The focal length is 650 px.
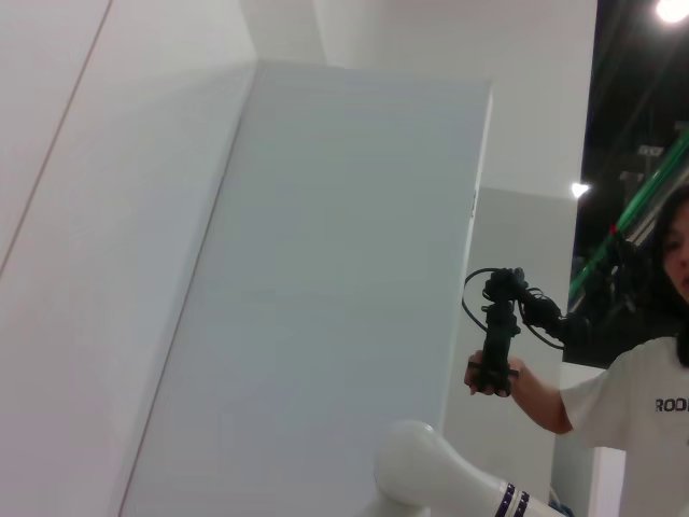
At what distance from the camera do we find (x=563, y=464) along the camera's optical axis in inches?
83.00

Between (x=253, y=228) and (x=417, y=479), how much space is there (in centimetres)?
46.5

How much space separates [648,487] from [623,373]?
0.692ft

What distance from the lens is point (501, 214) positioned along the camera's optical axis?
2081 millimetres

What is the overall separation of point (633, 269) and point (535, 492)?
2.437 ft

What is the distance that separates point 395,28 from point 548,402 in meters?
1.561

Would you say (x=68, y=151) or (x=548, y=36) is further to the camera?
(x=548, y=36)

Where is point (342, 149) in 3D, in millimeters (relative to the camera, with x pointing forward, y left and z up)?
(1029, -8, 177)

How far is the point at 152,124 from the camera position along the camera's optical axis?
31.37 inches

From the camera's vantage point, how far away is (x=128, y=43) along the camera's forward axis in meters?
0.719

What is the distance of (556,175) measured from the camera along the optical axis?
6.936 ft

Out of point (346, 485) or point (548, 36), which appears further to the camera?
point (548, 36)

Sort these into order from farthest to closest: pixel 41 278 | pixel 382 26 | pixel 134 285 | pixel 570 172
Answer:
1. pixel 382 26
2. pixel 570 172
3. pixel 134 285
4. pixel 41 278

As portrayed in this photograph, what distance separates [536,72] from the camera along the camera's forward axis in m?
2.269

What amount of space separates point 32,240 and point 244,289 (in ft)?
1.282

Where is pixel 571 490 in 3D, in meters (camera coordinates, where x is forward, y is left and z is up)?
(2.079, -0.732, -0.720)

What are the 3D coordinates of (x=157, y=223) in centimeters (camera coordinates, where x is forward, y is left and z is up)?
(85.1, 23.3, 4.9)

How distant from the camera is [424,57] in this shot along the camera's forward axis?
2331 mm

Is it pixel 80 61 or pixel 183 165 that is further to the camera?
pixel 183 165

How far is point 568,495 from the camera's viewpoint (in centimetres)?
206.2

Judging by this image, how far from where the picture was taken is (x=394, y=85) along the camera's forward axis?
1.061m

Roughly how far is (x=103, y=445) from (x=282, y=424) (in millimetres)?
228

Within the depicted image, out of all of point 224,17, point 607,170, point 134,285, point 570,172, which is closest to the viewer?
point 134,285
